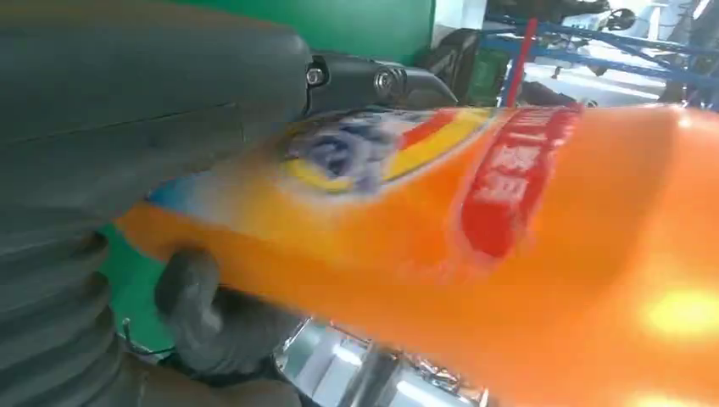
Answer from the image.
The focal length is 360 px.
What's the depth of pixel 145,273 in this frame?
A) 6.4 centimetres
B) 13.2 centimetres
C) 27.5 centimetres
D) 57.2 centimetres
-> C
